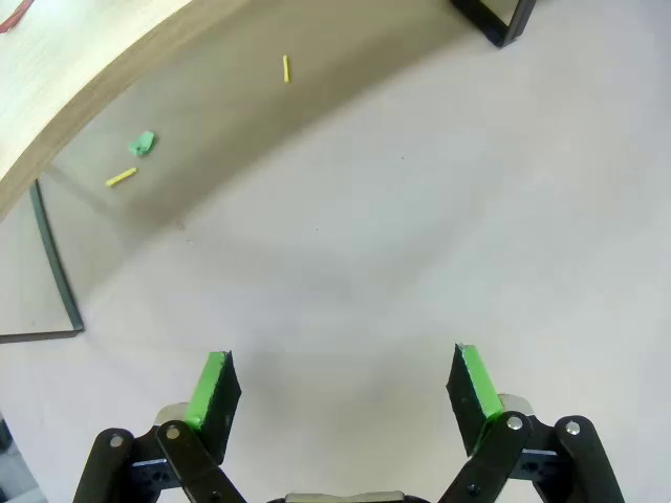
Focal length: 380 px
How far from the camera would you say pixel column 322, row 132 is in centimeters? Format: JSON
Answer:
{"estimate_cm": 24.5}
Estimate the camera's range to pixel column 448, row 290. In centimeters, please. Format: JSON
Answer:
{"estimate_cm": 22.6}
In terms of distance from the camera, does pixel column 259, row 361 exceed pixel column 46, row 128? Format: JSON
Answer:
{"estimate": true}
